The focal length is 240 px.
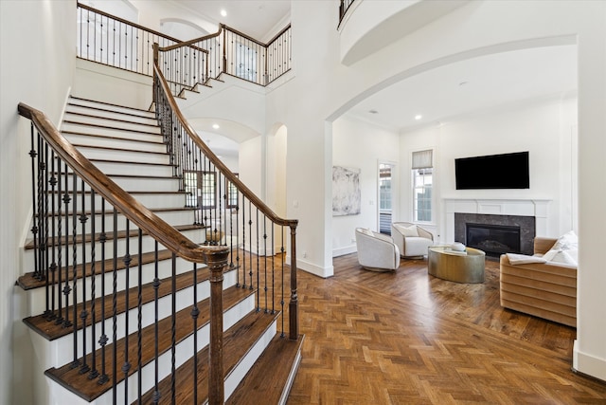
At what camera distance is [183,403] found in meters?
1.17

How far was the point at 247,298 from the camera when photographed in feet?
6.87

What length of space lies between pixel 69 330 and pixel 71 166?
0.83m

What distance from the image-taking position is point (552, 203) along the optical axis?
4.86 m

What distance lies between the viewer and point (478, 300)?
3250 mm

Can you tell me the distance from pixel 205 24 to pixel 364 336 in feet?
28.3

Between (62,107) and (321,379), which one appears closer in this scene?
(321,379)

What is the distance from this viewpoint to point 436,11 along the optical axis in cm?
246

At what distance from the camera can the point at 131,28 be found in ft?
19.9

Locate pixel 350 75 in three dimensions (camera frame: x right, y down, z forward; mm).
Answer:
(701, -1861, 3578)

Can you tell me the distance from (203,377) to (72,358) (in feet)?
2.23

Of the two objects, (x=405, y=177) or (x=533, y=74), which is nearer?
(x=533, y=74)

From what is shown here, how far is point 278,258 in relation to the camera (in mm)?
5484

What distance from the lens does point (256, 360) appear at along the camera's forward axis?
178 cm

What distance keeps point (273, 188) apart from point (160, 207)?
3.24m

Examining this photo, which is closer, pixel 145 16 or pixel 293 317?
pixel 293 317

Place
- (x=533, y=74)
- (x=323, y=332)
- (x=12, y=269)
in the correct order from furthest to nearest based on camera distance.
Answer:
(x=533, y=74) → (x=323, y=332) → (x=12, y=269)

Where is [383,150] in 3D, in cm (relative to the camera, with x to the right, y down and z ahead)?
(227, -146, 684)

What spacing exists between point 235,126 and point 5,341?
4913 mm

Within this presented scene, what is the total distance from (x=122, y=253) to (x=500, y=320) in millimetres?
3846

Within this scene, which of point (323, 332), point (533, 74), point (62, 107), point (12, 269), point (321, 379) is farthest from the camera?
point (533, 74)

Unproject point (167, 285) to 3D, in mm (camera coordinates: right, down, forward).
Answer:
(-1016, 623, 1825)

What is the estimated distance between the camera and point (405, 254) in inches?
213
